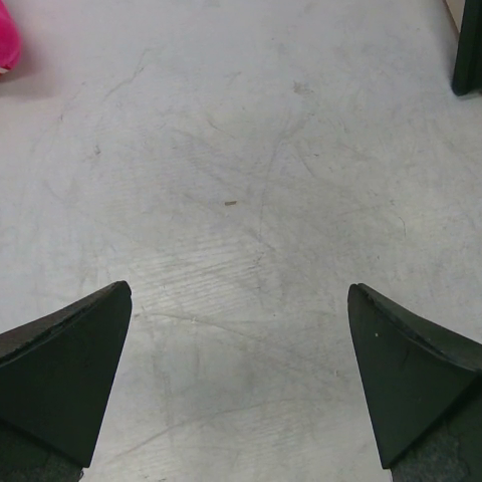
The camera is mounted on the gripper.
> To slip past the black shelf post @ (471, 77) without contact, should the gripper travel along the left or right part of the frame?
left
> Swinging the camera to the right, is the black shelf post @ (471, 77) lost from view earlier or later than the middle of the current shot?
later
